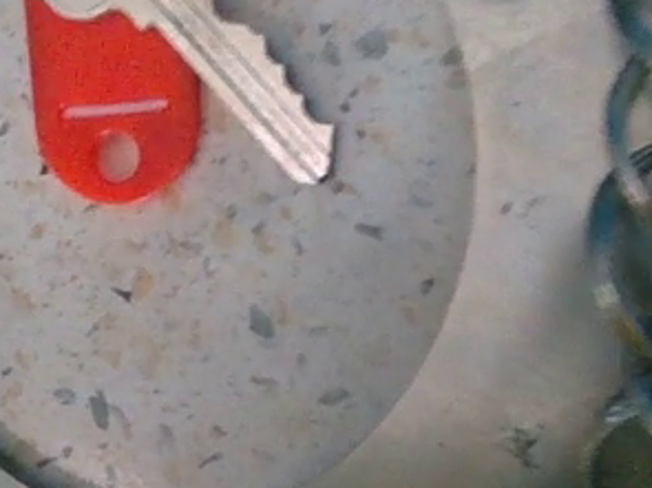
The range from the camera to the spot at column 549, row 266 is 93 mm.
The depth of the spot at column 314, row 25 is 104 mm.
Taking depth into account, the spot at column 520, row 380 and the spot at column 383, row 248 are 21 mm apart.
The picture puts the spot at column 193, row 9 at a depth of 106 mm.
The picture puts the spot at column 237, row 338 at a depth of 106 mm.
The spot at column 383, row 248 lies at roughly 100 mm from the camera.
